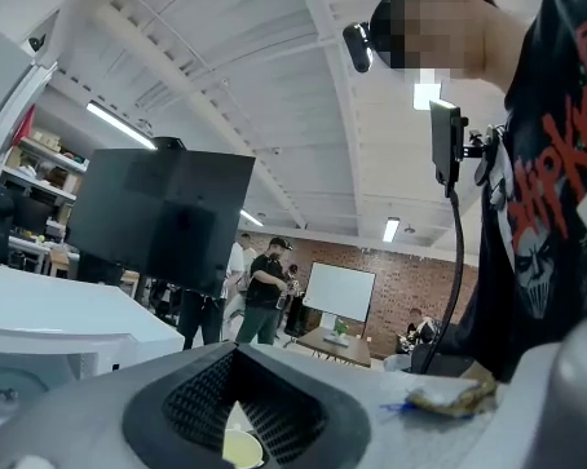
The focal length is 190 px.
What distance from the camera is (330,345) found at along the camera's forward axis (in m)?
1.511

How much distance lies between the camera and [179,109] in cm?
202.5

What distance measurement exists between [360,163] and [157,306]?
3166 mm

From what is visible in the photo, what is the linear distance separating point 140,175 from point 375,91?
78.18 inches

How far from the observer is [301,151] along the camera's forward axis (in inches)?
103.66

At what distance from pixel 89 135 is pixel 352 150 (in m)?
3.760

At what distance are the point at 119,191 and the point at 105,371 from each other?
1.107 meters

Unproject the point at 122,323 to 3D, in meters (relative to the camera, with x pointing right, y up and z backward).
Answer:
(-0.277, -0.149, -0.226)

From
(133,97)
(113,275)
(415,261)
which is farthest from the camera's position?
(415,261)

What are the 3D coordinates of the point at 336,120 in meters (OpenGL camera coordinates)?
(0.501, 1.232, -1.994)

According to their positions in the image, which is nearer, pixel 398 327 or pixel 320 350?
pixel 320 350

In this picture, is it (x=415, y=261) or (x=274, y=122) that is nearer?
(x=274, y=122)

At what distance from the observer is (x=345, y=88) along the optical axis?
1398 mm

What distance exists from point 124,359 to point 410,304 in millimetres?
4911

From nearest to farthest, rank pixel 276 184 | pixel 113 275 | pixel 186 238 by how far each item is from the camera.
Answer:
pixel 186 238
pixel 113 275
pixel 276 184

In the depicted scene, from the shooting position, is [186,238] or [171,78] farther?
[171,78]

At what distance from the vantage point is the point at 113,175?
0.865 m

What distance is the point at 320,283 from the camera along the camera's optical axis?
114.62 inches

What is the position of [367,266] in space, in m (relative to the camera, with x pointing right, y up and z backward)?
(1.742, -0.735, -4.488)

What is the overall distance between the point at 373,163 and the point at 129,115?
361.8 centimetres

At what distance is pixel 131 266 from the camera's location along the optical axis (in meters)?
0.785

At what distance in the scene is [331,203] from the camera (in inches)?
155.06

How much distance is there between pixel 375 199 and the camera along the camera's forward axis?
3389mm
